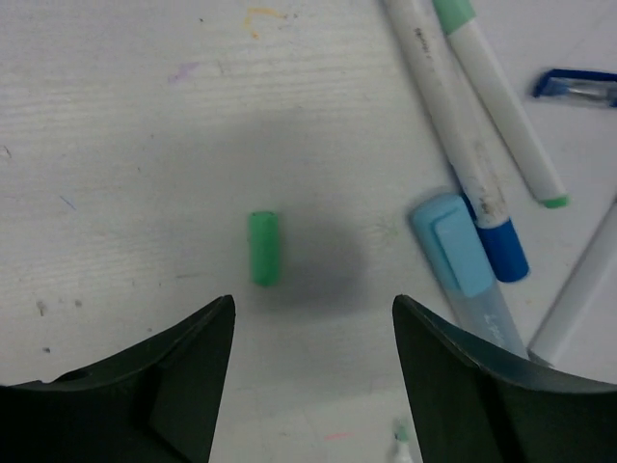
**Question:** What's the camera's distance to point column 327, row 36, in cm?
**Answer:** Around 14.8 cm.

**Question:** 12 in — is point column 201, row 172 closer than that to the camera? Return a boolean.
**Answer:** True

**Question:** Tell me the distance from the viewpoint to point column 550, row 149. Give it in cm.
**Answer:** Around 17.3 cm.

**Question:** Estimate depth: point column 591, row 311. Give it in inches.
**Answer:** Around 7.6 in.

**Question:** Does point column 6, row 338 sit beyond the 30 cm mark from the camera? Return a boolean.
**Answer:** False

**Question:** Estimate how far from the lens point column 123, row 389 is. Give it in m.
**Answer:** Around 0.067 m.

